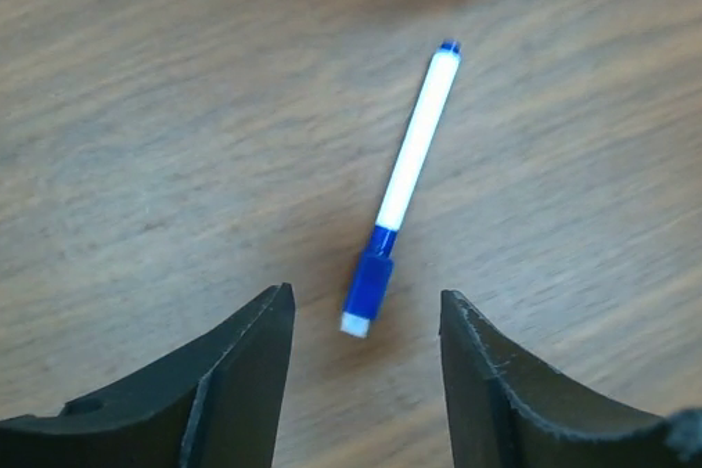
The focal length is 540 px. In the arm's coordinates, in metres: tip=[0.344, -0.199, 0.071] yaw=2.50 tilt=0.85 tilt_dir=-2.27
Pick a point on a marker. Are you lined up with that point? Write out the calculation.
Marker: at (375, 263)
Where the gripper would land if lowered vertically: (362, 281)
Offset right in the image ~ 0.005 m
Offset up in the image ~ 0.006 m
Image right, in the arm's axes = (cos(yaw), sin(yaw)) = (cos(2.50), sin(2.50)) = (-0.801, 0.598)
Image up, in the arm's axes = (-sin(yaw), cos(yaw)) = (-0.598, -0.801)
Move = offset right * image right + offset up * image up = 0.005 * (-0.801, 0.598) + 0.006 * (-0.598, -0.801) = (-0.008, -0.002) m
New position = tip + move = (0.344, -0.199) + (-0.008, -0.002) = (0.336, -0.201) m
Length of the move = sqrt((-0.008)**2 + (-0.002)**2) = 0.008 m
Lined up (within 0.02 m)? 0.008 < 0.02, so yes
